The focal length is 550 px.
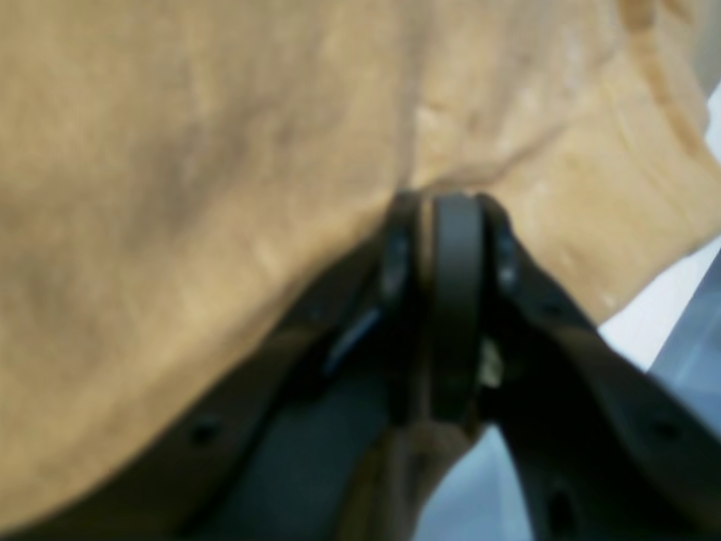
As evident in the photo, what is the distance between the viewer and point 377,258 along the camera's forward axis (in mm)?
102

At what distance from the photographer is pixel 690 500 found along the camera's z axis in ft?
0.164

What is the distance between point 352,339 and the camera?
0.088 m

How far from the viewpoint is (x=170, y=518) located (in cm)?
5.5

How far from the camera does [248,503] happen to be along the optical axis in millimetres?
62

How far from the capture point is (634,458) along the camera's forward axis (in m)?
0.056

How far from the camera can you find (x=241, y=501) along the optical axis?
2.41 inches

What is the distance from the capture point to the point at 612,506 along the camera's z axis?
6.1 cm

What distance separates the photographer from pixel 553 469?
0.255ft
